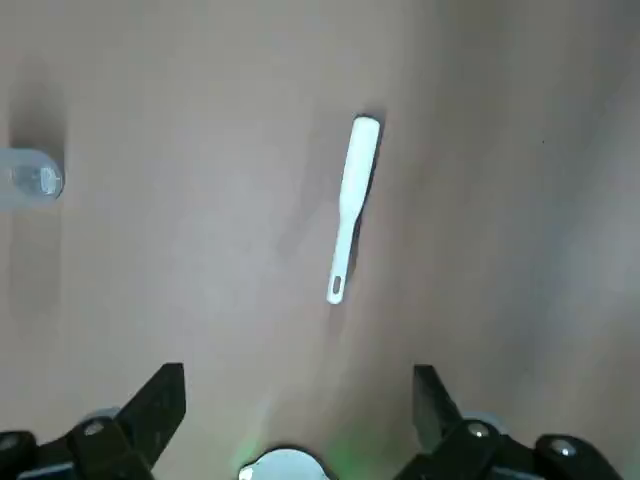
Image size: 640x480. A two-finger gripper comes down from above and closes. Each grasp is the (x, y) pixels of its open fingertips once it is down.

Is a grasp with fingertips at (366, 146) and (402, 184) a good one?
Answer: No

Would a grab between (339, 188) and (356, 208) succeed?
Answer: No

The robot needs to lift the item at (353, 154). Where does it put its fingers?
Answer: [[331, 204], [365, 211]]

